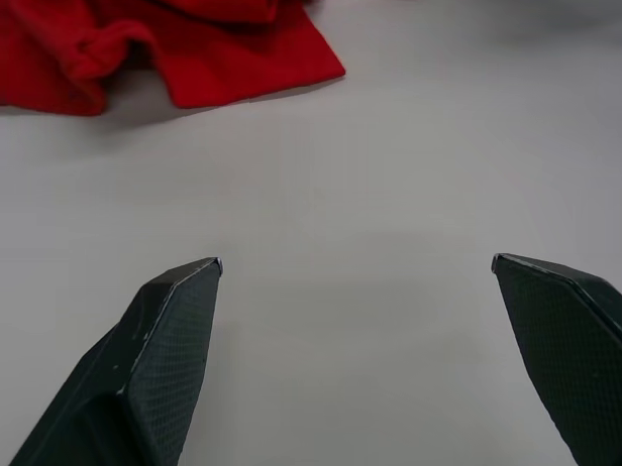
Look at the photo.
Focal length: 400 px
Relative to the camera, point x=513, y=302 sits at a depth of 91 millimeters.
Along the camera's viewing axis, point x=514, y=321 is 91 millimeters out.
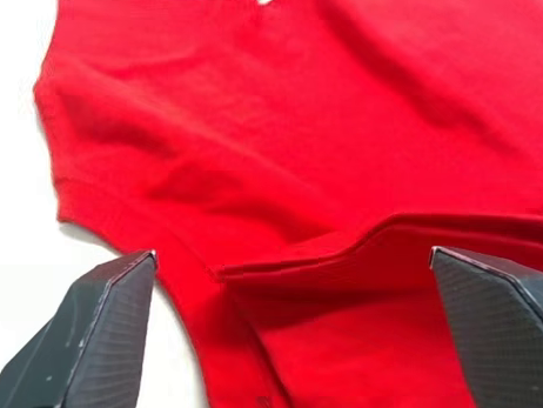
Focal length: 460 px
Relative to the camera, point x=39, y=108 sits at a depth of 229 millimeters.
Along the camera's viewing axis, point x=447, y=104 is 241 millimeters out.
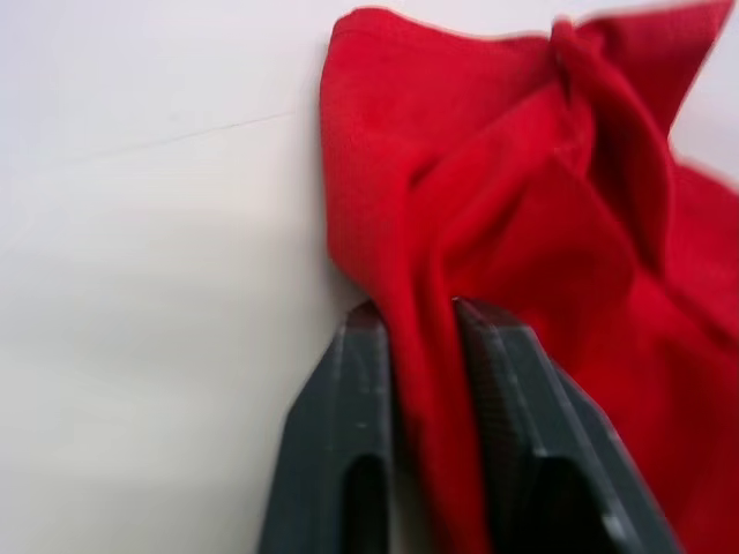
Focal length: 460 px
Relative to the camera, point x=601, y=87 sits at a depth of 129 millimeters.
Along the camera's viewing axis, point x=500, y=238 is 106 millimeters out.
